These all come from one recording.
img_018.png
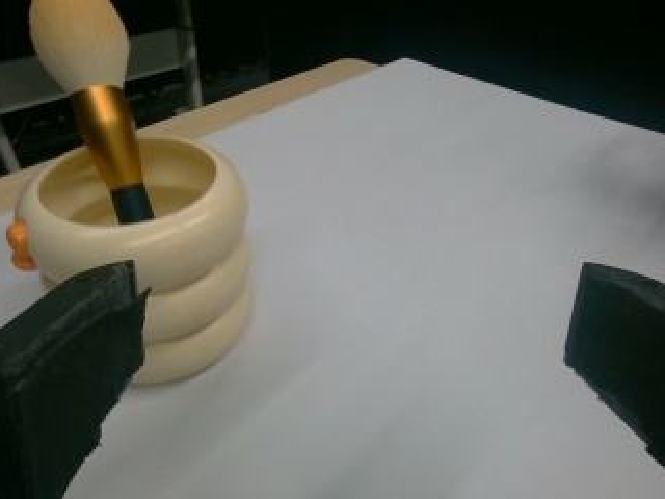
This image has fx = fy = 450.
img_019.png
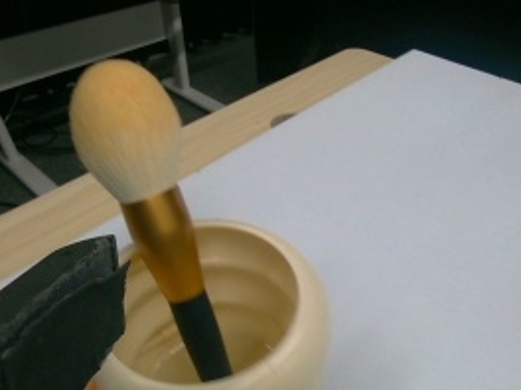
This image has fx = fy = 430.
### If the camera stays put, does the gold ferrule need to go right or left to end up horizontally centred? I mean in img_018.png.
right

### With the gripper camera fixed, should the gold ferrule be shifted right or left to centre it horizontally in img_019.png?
right

